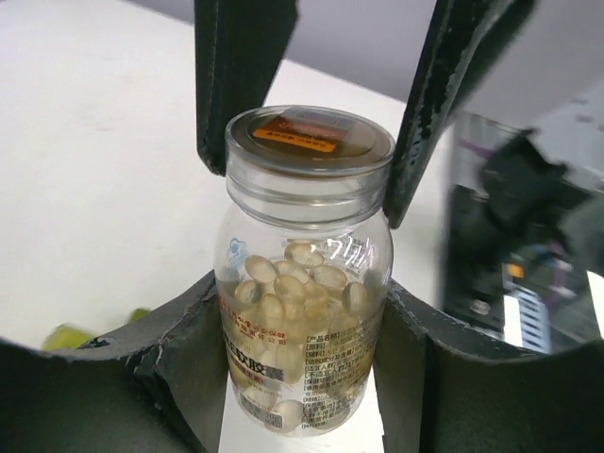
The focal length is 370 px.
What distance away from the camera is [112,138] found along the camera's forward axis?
0.427 meters

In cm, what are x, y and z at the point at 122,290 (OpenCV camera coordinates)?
(-15.8, 5.2, 32.2)

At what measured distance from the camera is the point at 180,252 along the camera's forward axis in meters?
0.355

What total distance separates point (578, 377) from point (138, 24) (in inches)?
27.98

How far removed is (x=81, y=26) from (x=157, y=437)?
2.181 ft

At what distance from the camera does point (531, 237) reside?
337mm

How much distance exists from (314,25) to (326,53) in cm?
4.8

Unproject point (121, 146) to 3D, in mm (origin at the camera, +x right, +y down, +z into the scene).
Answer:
(-208, -96, 422)

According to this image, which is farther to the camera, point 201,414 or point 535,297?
point 535,297

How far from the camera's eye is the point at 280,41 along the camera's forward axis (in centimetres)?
10.0

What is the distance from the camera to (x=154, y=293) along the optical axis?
32.6 cm

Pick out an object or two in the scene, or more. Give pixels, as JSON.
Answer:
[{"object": "clear lid", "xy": [310, 142]}]

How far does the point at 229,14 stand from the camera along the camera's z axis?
0.082m

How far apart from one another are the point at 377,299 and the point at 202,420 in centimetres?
5.5

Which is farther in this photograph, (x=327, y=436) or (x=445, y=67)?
(x=327, y=436)

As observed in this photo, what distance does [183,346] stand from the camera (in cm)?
8.0

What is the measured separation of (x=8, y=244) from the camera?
12.85 inches

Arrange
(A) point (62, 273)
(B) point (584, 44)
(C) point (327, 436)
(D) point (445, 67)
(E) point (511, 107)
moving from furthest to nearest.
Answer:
1. (E) point (511, 107)
2. (B) point (584, 44)
3. (A) point (62, 273)
4. (C) point (327, 436)
5. (D) point (445, 67)
